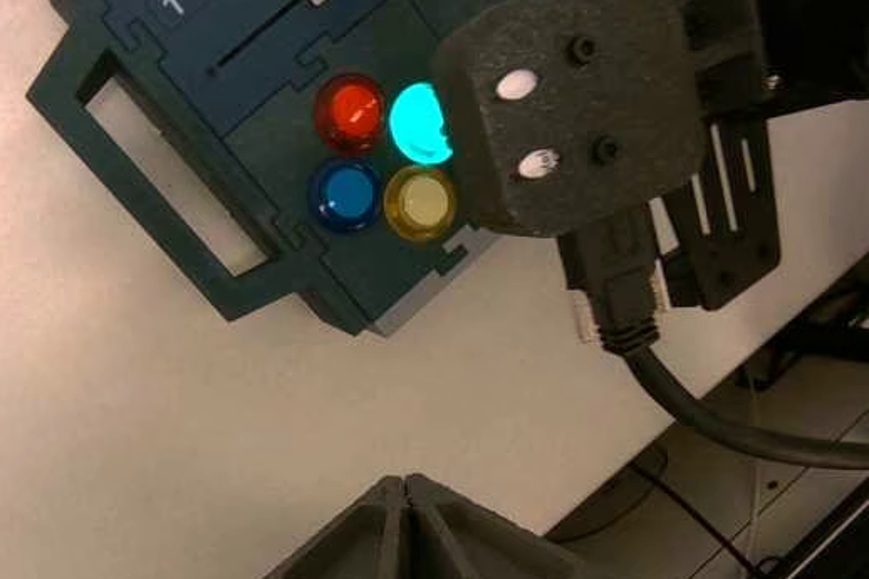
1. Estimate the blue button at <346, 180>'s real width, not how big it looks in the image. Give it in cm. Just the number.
2.8
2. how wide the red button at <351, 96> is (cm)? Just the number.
2.8
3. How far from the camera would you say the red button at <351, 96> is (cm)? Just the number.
29.5
